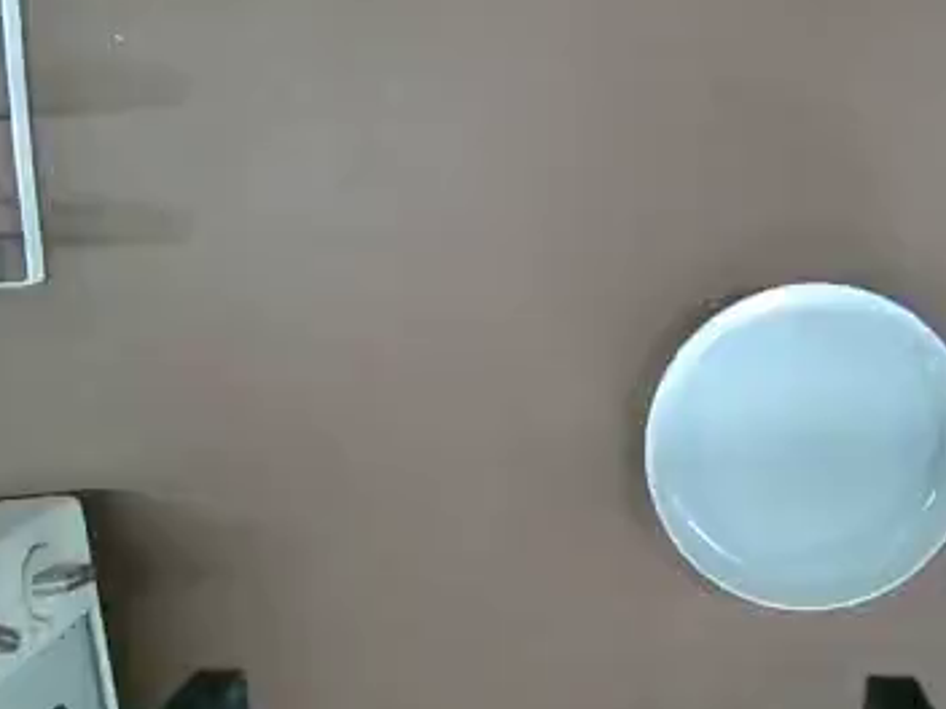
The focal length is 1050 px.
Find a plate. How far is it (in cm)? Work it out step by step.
Position in the image: (812, 417)
Edge pixels: (811, 283), (811, 608)
Size in the image = 608 - 283 = 325 px
True size ~ 18.5 cm
Depth = focal length * true size / size in the image = 1050 * 18.5 / 325 = 59.8 cm
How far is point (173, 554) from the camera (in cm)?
59.9
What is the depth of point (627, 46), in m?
0.57
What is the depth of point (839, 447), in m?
0.59
